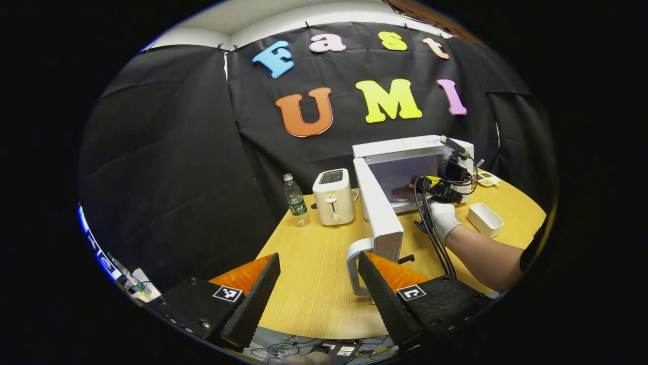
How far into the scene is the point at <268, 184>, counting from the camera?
~88.9 centimetres.
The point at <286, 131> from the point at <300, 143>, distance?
~10.8 centimetres.
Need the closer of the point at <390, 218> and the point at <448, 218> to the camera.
The point at <390, 218>.
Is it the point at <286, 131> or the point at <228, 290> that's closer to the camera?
The point at <228, 290>.
